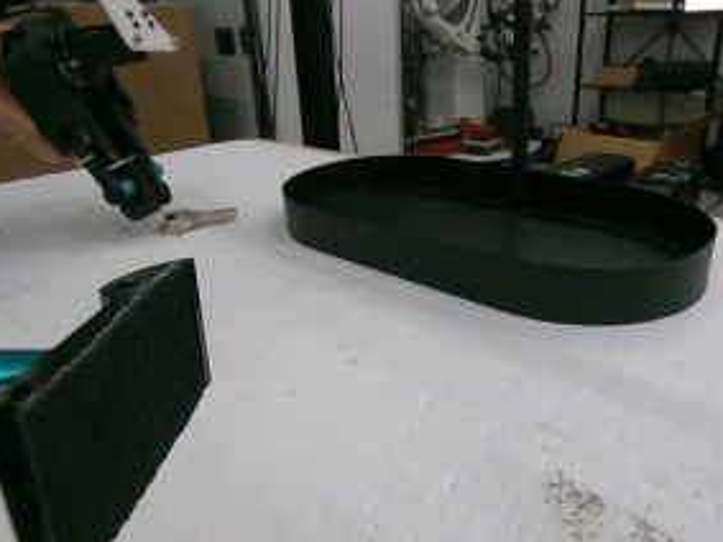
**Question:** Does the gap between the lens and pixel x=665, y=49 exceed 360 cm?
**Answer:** Nope.

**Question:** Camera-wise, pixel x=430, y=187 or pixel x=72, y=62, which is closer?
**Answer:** Pixel x=72, y=62.

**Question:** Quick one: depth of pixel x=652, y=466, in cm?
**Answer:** About 17.5 cm.

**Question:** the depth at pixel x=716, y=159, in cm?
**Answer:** About 246.2 cm.

